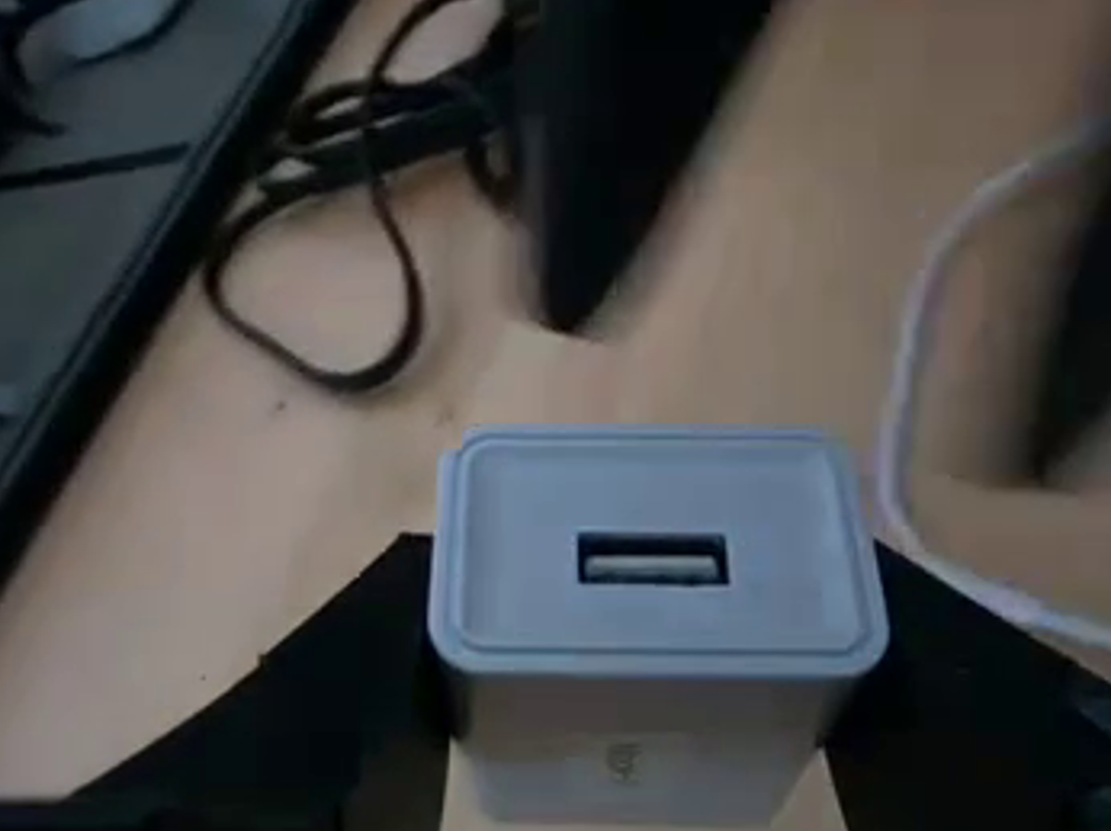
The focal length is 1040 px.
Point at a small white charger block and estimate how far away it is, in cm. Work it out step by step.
Position in the image: (653, 591)
Edge pixels: (431, 625), (884, 625)
Size in pixels = 884 - 431 = 453 px
Physical size ≈ 3.5 cm
Depth = focal length · physical size / size in pixels = 1040 · 3.5 / 453 = 8.0 cm
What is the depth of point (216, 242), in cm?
39.8
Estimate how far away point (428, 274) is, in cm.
33.3
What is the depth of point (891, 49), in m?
0.28
